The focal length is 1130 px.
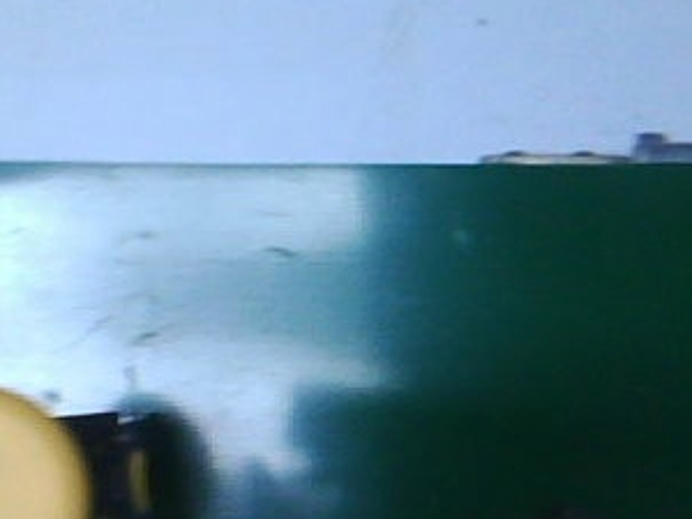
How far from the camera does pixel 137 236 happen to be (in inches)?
10.27

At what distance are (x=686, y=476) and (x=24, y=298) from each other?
0.501 ft

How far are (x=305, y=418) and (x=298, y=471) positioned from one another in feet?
0.039

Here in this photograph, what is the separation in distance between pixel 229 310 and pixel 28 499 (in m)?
0.091

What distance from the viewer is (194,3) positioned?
0.343 metres

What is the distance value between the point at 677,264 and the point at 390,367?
0.067m

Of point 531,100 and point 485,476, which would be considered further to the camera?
point 531,100

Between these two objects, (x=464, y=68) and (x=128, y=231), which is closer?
(x=128, y=231)

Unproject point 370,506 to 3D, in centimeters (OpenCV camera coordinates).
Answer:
(0.5, 5.5, 25.2)

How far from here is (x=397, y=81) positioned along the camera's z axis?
1.107ft

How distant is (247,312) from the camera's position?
258mm

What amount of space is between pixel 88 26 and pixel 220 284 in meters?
0.123

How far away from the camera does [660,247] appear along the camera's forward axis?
10.19 inches

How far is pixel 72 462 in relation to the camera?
0.581ft

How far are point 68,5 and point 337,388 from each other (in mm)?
161

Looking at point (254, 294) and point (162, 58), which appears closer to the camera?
point (254, 294)

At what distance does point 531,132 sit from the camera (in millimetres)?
334

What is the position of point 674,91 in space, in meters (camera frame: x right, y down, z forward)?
(0.093, -0.048, 0.335)

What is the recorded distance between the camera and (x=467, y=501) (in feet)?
0.827

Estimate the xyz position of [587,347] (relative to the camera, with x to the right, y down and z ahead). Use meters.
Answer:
(0.053, 0.019, 0.256)

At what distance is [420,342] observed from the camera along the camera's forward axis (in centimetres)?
25.7
